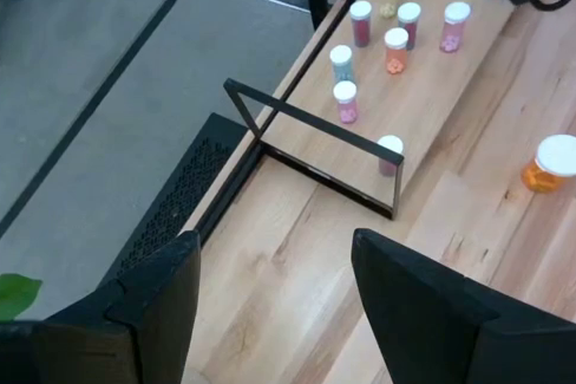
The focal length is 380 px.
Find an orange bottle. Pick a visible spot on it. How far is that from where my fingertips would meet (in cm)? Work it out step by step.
Where the fingertips would meet: pixel (276, 248), depth ≈ 11.0 cm
Orange bottle: pixel (561, 161), depth ≈ 38.8 cm
Forward = object depth − fingertip depth = 38.8 − 11.0 = 27.8 cm
Right of the fingertips ≈ 31.8 cm
Down from the fingertips ≈ -4.0 cm
Straight-line distance = √(forward² + right² + down²) = √(27.8² + 31.8² + (-4.0)²) = 42.4 cm
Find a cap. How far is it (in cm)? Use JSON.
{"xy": [458, 10], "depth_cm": 44.2}
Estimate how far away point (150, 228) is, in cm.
90.7
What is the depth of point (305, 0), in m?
1.745
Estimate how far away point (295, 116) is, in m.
0.374
